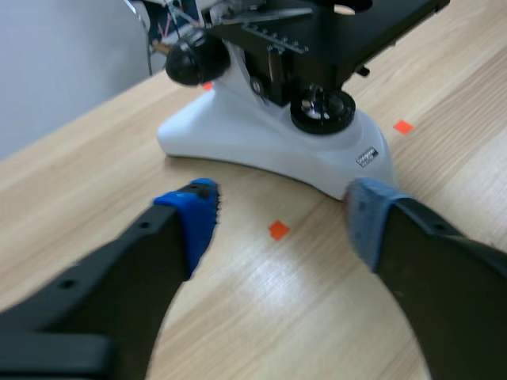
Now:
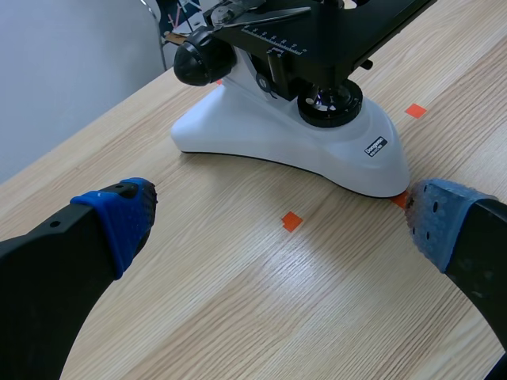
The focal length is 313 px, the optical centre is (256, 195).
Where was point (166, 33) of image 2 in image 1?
[155, 43]
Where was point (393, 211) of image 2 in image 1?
hidden
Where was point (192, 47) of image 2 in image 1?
[186, 46]
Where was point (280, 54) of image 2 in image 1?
[281, 51]
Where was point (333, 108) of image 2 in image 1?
[326, 115]
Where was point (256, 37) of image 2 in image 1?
[256, 35]
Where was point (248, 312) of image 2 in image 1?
[230, 324]
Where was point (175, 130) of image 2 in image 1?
[161, 132]
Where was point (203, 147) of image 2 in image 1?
[190, 151]
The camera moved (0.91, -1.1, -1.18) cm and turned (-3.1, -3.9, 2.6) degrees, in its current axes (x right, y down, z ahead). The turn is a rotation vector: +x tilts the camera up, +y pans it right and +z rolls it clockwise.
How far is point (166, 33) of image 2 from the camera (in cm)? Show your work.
Same point in image 1: (155, 43)
Lens distortion: small
Corrected for the turn = (155, 43) rotated by (3.1, 3.9, -2.6) degrees = (168, 29)
Shift in y = 29 − 33 = -4 px, too small to triangulate
Estimated depth ≈ 122.7 cm
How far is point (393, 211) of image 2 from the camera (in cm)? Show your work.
Same point in image 1: hidden, so can't triangulate
Estimated depth ≈ 32.3 cm
